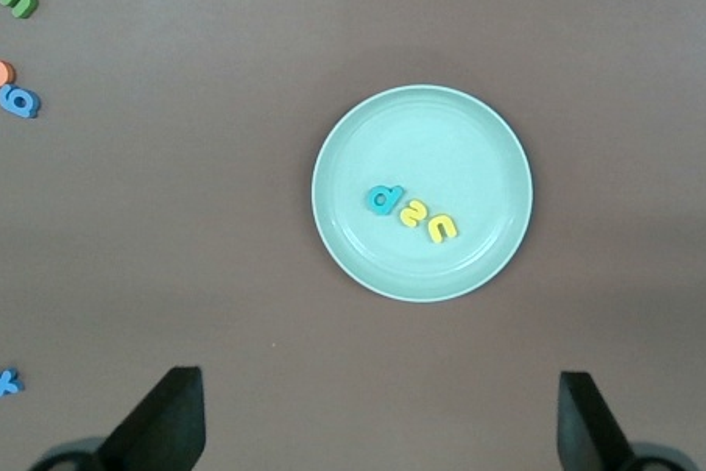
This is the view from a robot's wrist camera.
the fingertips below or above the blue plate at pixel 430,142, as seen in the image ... below
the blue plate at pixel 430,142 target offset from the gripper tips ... right 2 cm / up 3 cm / forward 40 cm
